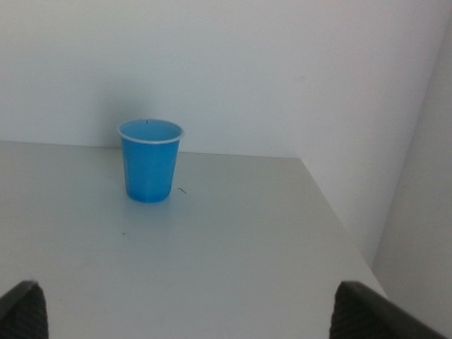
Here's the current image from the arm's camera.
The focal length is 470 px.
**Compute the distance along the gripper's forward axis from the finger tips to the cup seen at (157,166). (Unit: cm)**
roughly 37.2 cm

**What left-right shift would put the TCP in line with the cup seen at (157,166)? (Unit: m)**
left: 0.019 m

